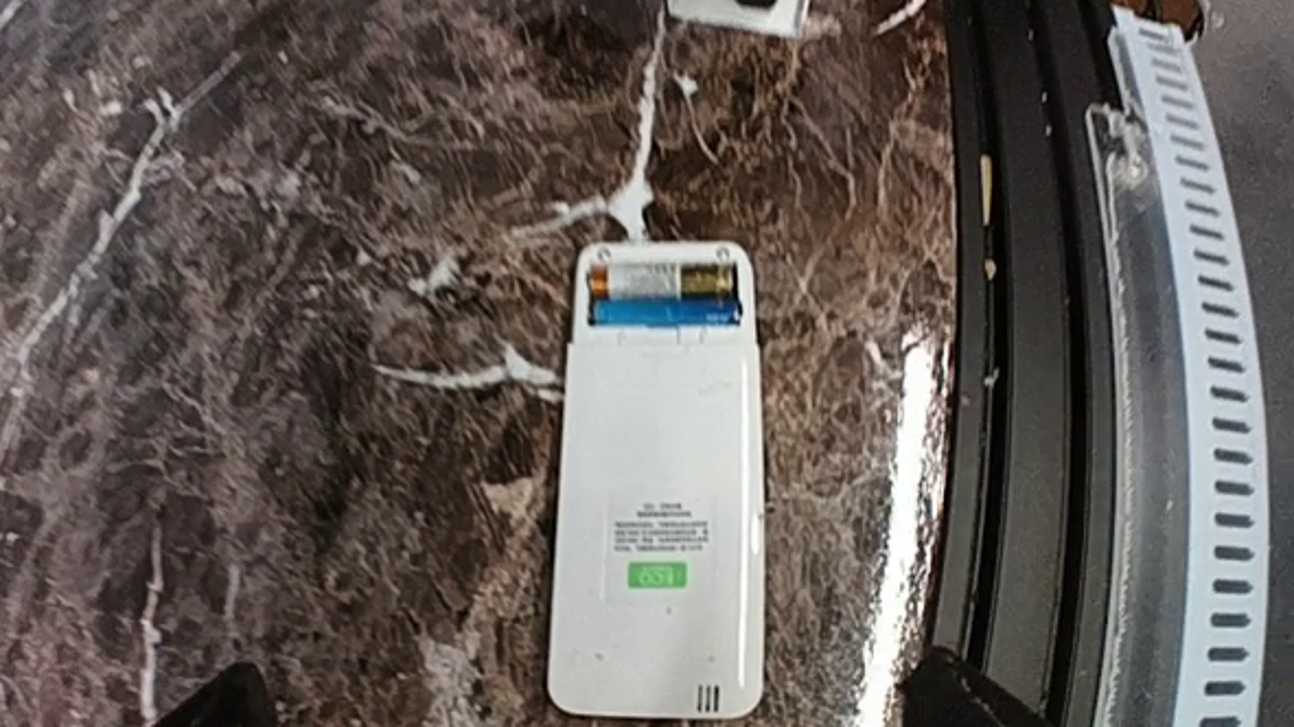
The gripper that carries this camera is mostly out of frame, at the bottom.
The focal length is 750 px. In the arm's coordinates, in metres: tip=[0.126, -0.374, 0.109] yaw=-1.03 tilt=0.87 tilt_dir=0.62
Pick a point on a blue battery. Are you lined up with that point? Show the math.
Blue battery: pixel (625, 309)
Where the gripper would land if it went straight down: (628, 681)
Error right in the image ≈ 0.002 m
Error up in the image ≈ 0.105 m
Image right, in the arm's axes = (cos(yaw), sin(yaw)) = (cos(-1.03), sin(-1.03)) = (0.515, -0.857)
Image up, in the arm's axes = (-sin(yaw), cos(yaw)) = (0.857, 0.515)
Move = error right · image right + error up · image up = 0.002 · (0.515, -0.857) + 0.105 · (0.857, 0.515) = (0.091, 0.052) m
New position = tip + move = (0.126, -0.374) + (0.091, 0.052) = (0.217, -0.322) m
Length of the move = √(0.091² + 0.052²) = 0.105 m
Lined up (within 0.02 m)? 0.105 ≥ 0.02, so no
